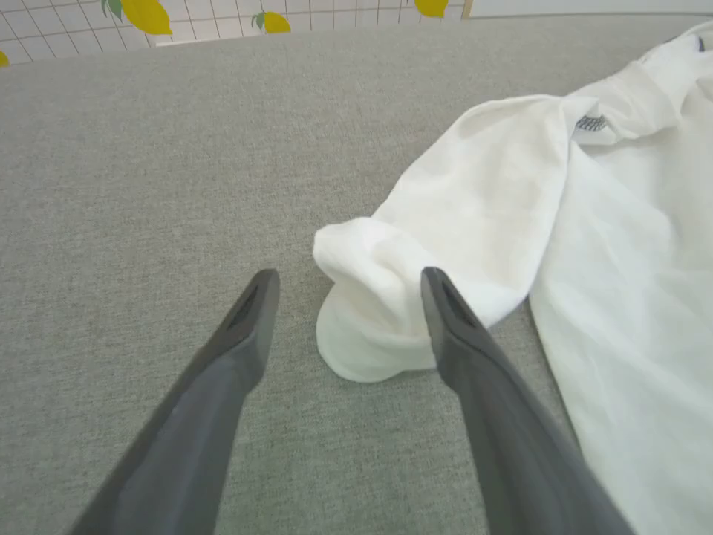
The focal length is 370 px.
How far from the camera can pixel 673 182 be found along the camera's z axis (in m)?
0.20

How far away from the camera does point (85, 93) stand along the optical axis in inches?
9.96

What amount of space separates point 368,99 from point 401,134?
0.04 meters

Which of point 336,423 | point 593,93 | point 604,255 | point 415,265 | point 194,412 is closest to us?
point 194,412

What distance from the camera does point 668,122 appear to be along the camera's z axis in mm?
216

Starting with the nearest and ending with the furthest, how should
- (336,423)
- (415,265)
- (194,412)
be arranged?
1. (194,412)
2. (415,265)
3. (336,423)

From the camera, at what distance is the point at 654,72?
231mm

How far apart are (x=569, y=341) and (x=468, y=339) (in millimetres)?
106

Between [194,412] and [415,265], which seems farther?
[415,265]

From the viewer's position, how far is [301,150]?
0.22 meters

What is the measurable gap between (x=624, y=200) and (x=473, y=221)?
0.09 metres

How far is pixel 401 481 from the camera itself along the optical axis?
13.6cm

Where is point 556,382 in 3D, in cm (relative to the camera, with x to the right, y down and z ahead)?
(8.4, 4.8, 15.8)

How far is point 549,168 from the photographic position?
6.56 inches

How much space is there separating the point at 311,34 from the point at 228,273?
0.26 metres

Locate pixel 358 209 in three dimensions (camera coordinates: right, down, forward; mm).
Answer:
(1, -32, 198)

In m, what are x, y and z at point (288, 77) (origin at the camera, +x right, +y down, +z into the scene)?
(-0.052, -0.146, 0.269)

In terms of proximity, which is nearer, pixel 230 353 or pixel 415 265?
pixel 230 353

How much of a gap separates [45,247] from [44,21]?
803mm

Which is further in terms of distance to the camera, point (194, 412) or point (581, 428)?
point (581, 428)

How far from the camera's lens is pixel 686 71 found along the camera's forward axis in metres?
0.24

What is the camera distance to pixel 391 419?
14.6 cm
